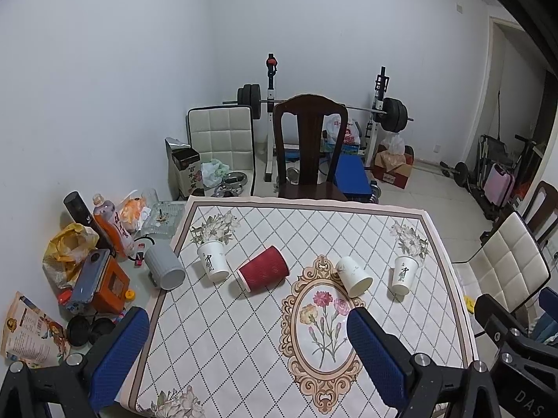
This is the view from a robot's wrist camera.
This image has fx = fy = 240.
**Question:** Were this image turned on its side clockwise, would the white cup seen at 355,277 be shown below or above the grey cup seen at 165,266?
**Answer:** below

**Question:** Scanning the picture left to right like English text, which would you reach first, the grey cup seen at 165,266 or the red ribbed cup seen at 263,274?
**Answer:** the grey cup

**Question:** To move the view from the red ribbed cup seen at 263,274 over to the white cup seen at 355,277, should the camera pan right or left?
**Answer:** right

